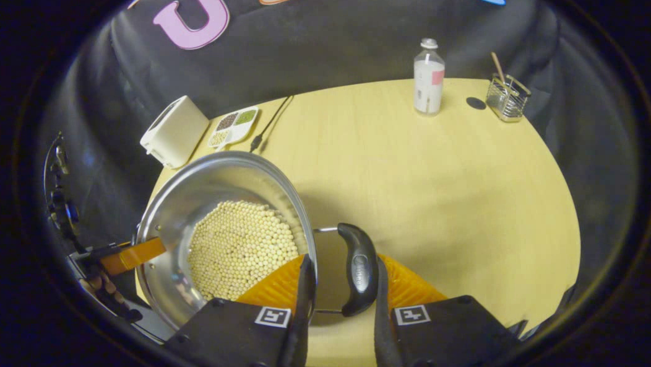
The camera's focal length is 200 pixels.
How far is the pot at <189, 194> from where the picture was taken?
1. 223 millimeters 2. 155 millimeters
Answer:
1
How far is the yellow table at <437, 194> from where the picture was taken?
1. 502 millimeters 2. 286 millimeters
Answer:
2
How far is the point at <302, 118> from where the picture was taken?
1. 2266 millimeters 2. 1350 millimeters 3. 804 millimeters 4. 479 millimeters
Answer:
4
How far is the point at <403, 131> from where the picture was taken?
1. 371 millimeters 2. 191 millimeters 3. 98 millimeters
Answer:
1
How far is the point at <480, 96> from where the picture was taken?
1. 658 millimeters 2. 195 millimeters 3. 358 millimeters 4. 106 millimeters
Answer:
3
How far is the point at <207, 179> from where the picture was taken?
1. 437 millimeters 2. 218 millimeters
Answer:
2
